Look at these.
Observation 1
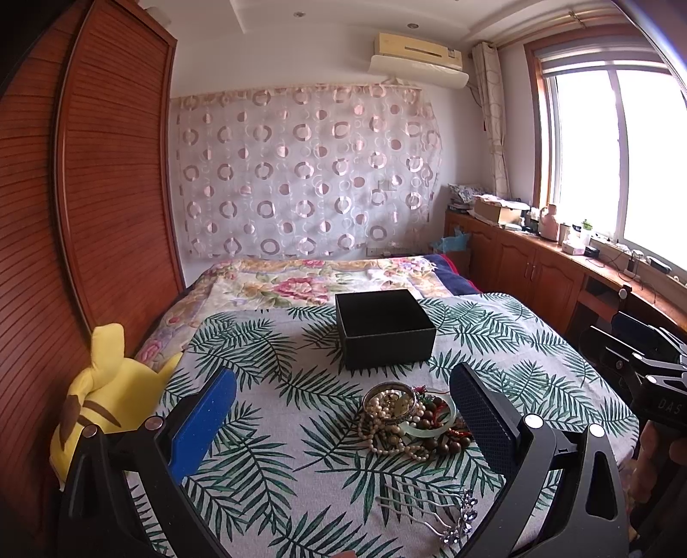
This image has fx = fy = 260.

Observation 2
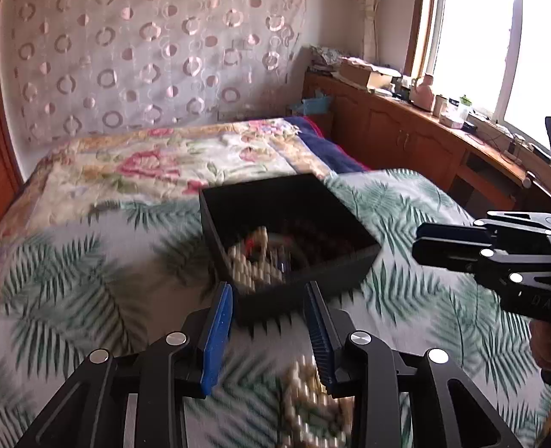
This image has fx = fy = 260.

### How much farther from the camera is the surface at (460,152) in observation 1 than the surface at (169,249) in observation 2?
1.80 metres

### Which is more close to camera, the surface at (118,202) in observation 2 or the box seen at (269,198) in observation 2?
The box seen at (269,198) in observation 2

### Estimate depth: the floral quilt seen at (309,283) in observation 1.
1.35 metres

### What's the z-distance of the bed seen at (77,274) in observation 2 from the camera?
0.21 metres

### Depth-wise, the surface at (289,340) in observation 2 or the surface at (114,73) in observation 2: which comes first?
The surface at (289,340) in observation 2

